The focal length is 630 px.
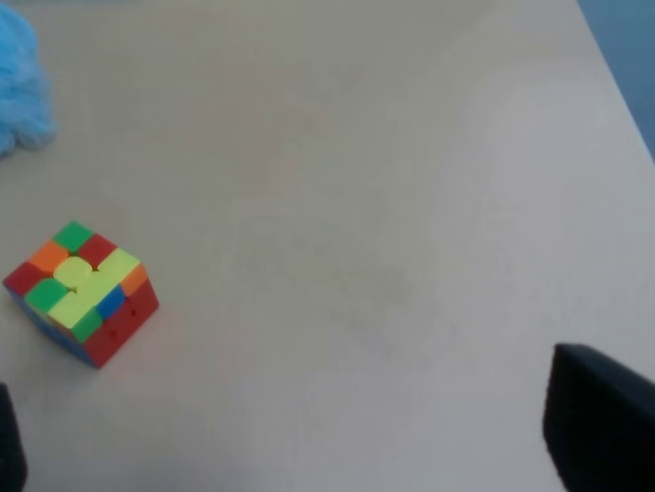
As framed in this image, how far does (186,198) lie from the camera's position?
18.08 inches

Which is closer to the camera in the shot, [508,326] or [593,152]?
[508,326]

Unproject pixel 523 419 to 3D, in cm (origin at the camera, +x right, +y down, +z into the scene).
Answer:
(11.2, 9.4, 37.2)

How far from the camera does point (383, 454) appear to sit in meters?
0.359

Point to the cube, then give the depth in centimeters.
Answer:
[83, 292], 34.7 centimeters

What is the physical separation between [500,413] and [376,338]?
0.284 ft

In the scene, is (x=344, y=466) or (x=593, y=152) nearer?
(x=344, y=466)

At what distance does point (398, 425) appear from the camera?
36.8cm

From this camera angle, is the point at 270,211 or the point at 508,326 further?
the point at 270,211

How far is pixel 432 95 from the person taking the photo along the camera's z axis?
527mm

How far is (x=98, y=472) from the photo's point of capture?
35.0 centimetres

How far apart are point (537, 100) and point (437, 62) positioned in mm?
92

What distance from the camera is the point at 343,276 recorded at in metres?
0.425

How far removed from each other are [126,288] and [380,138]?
236mm

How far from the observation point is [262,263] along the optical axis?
0.429 m

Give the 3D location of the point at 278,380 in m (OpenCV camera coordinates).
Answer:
(-0.033, 0.074, 0.382)

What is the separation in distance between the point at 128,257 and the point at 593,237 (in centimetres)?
31.4

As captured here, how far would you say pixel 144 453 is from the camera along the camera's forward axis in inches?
14.00
